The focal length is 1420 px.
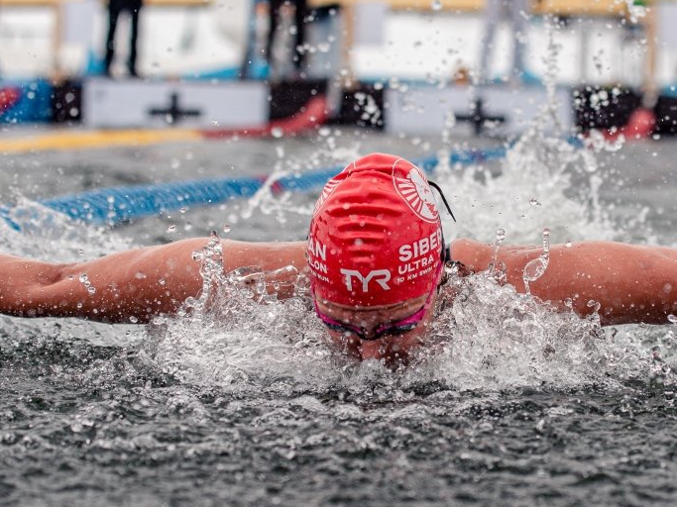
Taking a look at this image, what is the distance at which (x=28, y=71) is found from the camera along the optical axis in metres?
16.8

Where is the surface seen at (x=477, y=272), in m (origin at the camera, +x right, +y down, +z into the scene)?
(0.33, 0.05, 3.32)

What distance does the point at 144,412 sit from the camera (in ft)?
9.74

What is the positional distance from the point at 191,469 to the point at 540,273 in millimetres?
1042

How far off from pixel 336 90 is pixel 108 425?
33.1 feet

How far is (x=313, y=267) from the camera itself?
3.01 metres

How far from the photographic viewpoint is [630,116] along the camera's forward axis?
40.6ft

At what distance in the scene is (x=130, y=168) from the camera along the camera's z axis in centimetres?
843

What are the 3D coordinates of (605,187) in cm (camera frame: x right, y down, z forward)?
(149, -37, 788)

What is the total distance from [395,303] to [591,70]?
13025mm

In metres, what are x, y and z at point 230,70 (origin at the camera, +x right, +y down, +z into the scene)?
(-1.16, -1.97, 15.47)

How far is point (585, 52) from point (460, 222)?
9223mm

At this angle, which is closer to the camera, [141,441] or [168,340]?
[141,441]

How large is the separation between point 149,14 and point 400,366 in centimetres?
1793

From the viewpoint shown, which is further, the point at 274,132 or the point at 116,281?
the point at 274,132

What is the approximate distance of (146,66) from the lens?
55.7 ft

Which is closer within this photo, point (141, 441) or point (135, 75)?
point (141, 441)

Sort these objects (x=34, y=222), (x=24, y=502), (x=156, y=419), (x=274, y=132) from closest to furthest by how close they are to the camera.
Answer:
(x=24, y=502) < (x=156, y=419) < (x=34, y=222) < (x=274, y=132)

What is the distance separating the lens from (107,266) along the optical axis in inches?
134

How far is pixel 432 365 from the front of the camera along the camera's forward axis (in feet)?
10.6

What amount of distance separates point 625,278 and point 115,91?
9.56 meters

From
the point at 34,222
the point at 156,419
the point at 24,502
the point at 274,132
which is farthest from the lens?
the point at 274,132

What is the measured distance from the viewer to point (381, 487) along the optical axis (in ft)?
8.16
